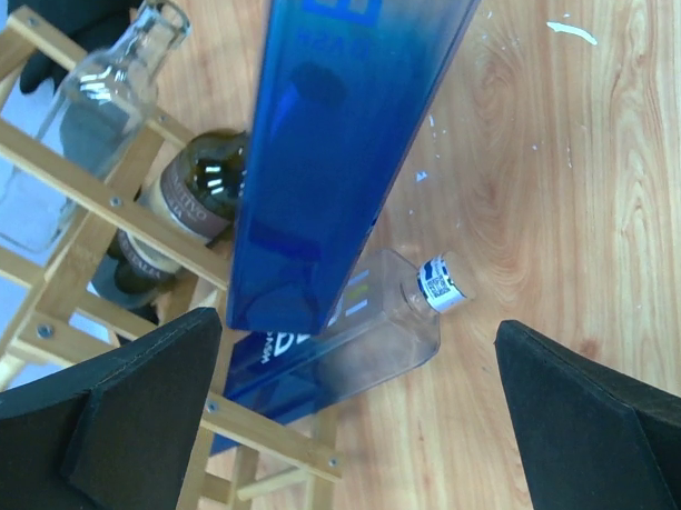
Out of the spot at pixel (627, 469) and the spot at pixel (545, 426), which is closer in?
the spot at pixel (627, 469)

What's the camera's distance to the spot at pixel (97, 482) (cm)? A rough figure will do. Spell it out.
eight centimetres

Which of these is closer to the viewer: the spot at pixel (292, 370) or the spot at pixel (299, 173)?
the spot at pixel (299, 173)

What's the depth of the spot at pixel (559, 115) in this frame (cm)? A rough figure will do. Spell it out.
thirty-one centimetres

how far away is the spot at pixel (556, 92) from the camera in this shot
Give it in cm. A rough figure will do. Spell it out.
thirty-one centimetres

